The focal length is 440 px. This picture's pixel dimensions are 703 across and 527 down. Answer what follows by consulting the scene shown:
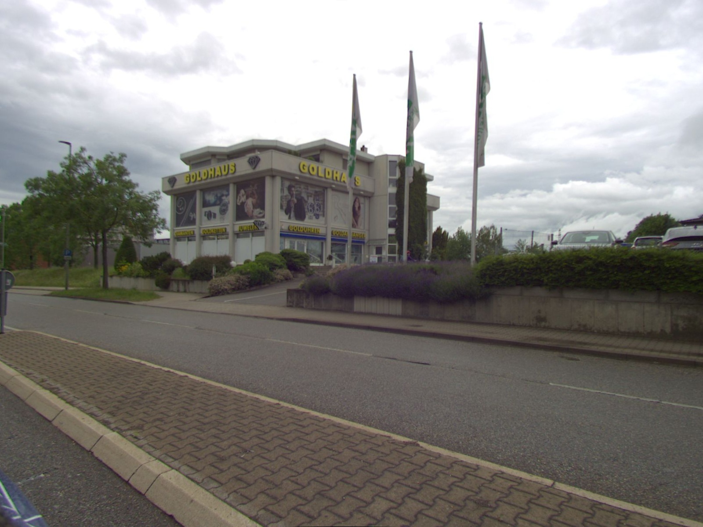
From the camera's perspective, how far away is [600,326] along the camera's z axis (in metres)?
10.4

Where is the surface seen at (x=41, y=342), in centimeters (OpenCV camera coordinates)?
(-561, 139, 782)

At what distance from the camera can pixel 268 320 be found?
14.2 m

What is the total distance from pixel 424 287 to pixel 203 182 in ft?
105

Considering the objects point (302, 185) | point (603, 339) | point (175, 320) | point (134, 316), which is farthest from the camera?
point (302, 185)

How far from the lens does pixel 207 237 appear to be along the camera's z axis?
40917 millimetres

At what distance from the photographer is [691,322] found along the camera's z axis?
9385 millimetres

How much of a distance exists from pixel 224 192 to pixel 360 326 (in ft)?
99.8

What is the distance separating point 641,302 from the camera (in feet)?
32.6

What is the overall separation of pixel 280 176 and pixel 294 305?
20.1 meters

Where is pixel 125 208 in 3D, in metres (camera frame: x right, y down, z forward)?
(-15.55, -3.69, 29.81)

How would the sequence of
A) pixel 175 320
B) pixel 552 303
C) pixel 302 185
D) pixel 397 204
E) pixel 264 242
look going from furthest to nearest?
pixel 397 204 > pixel 302 185 > pixel 264 242 > pixel 175 320 > pixel 552 303

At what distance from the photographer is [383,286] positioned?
1411 cm

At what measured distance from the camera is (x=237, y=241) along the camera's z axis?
37903mm

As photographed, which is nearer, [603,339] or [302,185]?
[603,339]

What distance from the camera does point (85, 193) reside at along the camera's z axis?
2522 cm

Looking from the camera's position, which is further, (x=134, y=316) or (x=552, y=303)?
(x=134, y=316)

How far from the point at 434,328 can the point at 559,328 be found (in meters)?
3.04

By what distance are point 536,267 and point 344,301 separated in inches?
259

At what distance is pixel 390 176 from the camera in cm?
4766

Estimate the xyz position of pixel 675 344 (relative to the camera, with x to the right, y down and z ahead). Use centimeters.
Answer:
(649, 159, 890)

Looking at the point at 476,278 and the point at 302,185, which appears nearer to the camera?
the point at 476,278

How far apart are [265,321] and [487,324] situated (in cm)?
667
